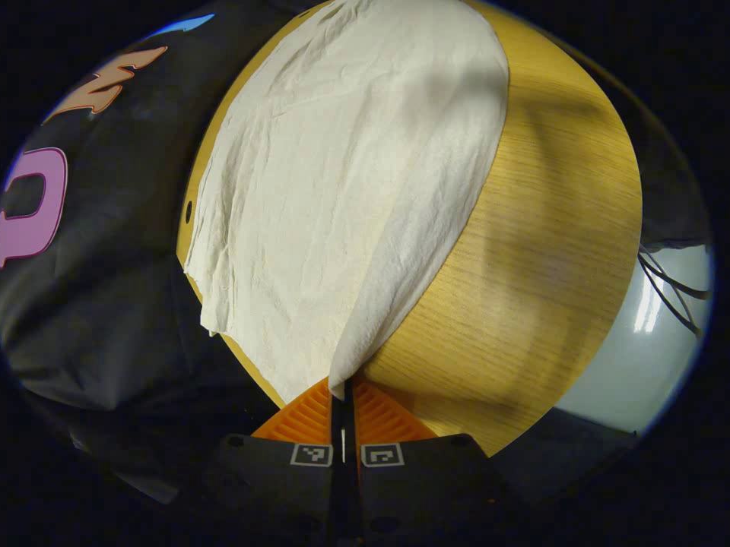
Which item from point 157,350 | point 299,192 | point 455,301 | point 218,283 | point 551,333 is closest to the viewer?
point 551,333

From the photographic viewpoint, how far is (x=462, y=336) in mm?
93

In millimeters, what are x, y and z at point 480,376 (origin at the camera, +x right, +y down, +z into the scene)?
(50, 49, 88)

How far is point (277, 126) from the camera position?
17.0cm

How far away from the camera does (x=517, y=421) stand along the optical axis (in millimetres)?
73

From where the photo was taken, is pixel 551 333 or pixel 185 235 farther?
pixel 185 235

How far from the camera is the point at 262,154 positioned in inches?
7.19

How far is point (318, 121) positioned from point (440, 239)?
13.2 cm

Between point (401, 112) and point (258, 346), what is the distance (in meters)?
0.227

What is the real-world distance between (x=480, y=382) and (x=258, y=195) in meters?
0.216

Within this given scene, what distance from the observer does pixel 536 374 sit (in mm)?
72

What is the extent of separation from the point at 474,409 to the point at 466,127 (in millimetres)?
142

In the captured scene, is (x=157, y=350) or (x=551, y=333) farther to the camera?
(x=157, y=350)

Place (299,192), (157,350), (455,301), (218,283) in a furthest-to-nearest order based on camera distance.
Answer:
(157,350)
(218,283)
(299,192)
(455,301)

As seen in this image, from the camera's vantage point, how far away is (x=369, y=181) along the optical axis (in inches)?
4.57

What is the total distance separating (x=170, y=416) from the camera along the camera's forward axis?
1.196 ft

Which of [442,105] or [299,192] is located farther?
[299,192]

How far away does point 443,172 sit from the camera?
0.294ft

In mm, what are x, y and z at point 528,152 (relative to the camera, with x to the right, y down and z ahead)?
(67, -56, 70)

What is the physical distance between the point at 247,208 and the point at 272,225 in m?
0.053

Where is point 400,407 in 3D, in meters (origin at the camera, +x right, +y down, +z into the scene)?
(0.018, 0.070, 0.096)

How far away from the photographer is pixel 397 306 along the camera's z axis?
0.109 meters

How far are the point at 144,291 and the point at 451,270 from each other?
0.736 meters
